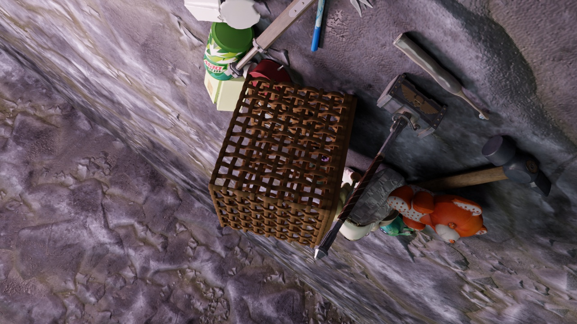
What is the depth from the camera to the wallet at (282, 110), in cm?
97.3
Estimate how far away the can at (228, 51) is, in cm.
83.4
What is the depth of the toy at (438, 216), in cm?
81.1
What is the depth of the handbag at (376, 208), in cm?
91.9
